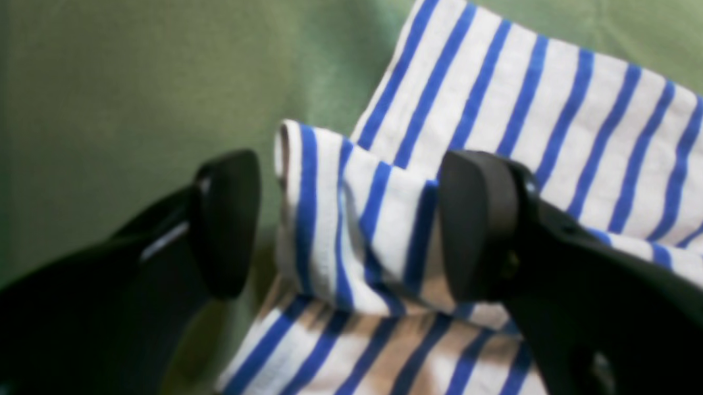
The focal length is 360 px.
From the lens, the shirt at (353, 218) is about 12.4cm away.
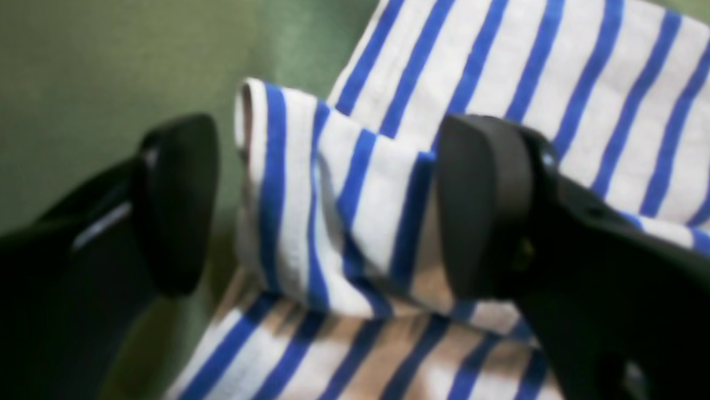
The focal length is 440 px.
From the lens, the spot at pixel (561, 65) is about 15.5cm away.
